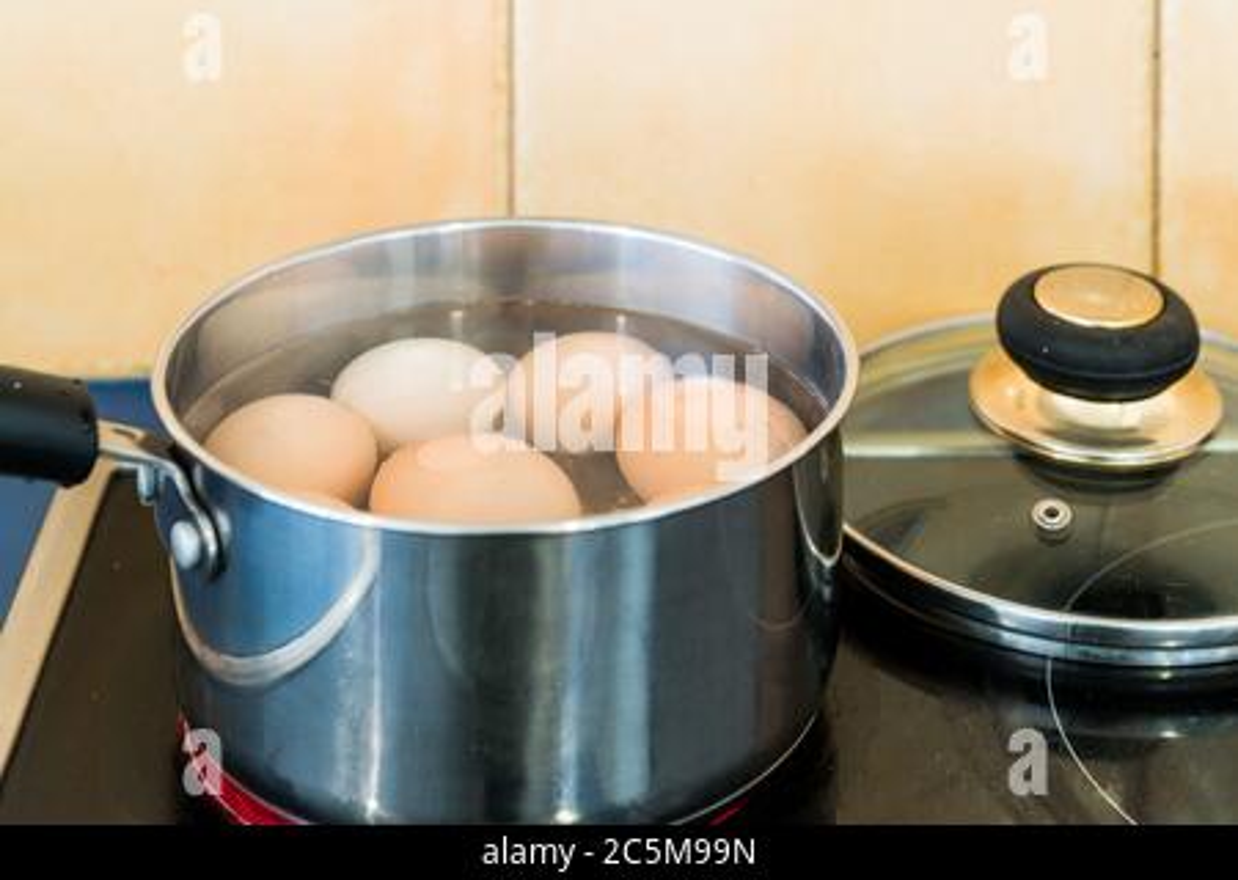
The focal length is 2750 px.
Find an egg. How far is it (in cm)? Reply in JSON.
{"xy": [474, 482], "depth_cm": 72.1}
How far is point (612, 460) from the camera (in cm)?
75.7
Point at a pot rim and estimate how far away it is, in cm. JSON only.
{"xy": [510, 526], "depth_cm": 65.0}
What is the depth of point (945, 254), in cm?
90.6
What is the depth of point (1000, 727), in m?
0.77
